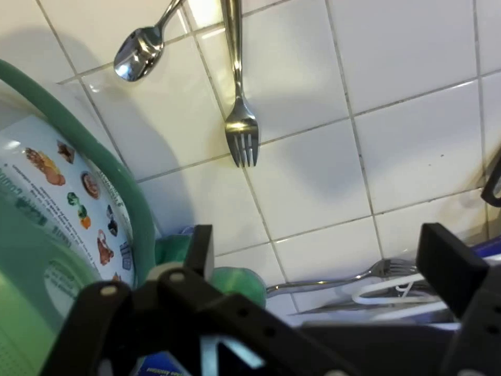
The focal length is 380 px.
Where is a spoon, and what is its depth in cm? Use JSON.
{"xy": [141, 50], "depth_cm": 31.8}
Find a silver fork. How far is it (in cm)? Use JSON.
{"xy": [389, 267], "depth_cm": 43.3}
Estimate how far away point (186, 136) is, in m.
0.369
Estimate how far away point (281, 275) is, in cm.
44.9
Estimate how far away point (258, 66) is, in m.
0.335
